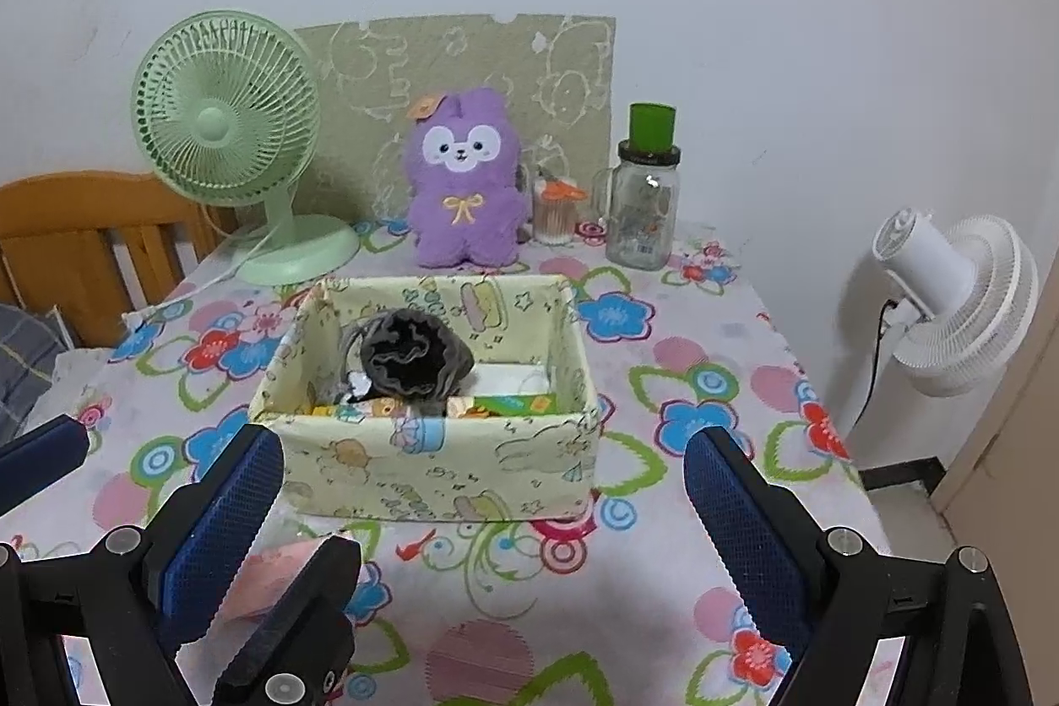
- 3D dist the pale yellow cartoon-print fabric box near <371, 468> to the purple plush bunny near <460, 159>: 40 cm
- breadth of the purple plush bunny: 12 cm
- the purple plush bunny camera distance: 59 cm
